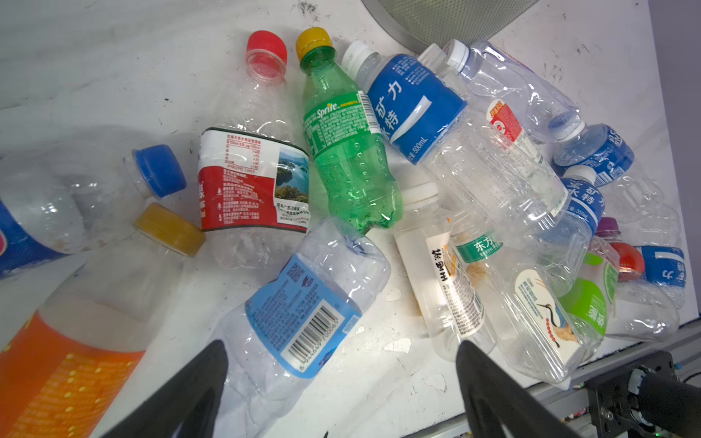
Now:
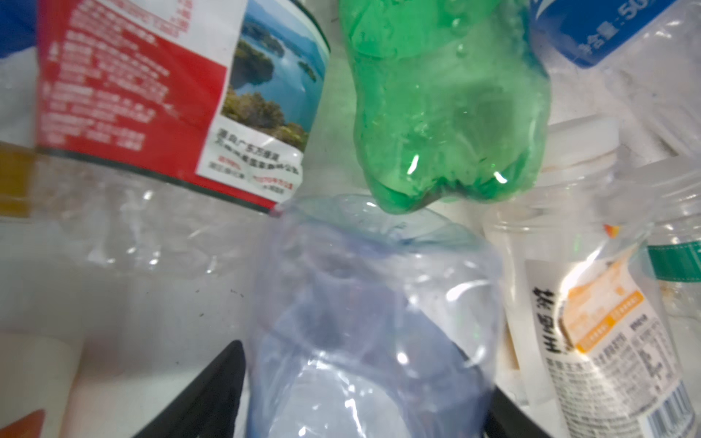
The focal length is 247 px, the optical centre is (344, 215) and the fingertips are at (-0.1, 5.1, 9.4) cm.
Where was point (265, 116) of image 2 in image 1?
[292, 193]
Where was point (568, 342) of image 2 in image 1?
[448, 274]
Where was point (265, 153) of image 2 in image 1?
[294, 208]
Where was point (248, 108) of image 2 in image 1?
[285, 192]
